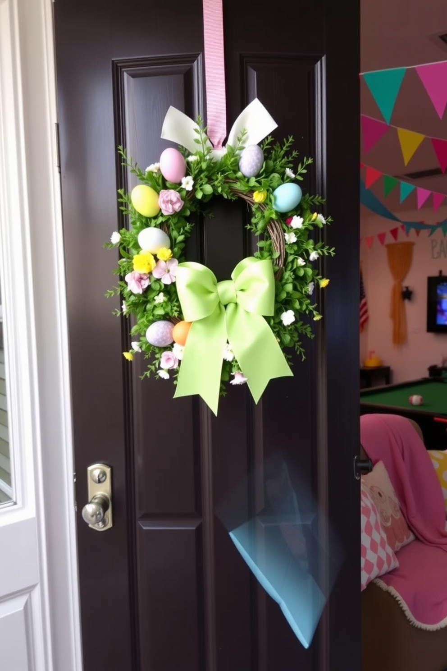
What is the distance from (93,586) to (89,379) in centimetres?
58

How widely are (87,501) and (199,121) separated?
1014 millimetres

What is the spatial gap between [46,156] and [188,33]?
1.61 feet

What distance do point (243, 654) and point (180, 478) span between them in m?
0.51

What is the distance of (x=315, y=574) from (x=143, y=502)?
1.68 ft

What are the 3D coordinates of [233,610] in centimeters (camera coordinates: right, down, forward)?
(3, 74, 139)

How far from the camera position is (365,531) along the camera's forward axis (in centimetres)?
194

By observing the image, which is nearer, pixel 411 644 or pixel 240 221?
pixel 240 221

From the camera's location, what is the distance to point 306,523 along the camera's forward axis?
1.41m

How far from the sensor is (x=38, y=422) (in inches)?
56.6

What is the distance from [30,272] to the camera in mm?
1405

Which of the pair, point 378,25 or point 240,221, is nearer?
point 240,221

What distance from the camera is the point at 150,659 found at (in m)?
1.42

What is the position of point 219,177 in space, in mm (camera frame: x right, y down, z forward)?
(-10, -355, 1166)

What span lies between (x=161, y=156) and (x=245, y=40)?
15.3 inches

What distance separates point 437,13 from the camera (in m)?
2.33

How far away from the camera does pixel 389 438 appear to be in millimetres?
2510

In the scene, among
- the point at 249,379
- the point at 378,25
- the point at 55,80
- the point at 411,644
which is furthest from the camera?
the point at 378,25

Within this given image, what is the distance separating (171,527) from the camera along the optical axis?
1.39 meters

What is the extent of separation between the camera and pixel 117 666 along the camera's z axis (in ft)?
4.67

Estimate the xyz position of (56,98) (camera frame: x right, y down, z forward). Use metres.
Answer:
(-0.45, -0.63, 1.38)

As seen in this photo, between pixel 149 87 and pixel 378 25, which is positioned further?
pixel 378 25

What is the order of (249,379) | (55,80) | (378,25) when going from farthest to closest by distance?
(378,25), (55,80), (249,379)
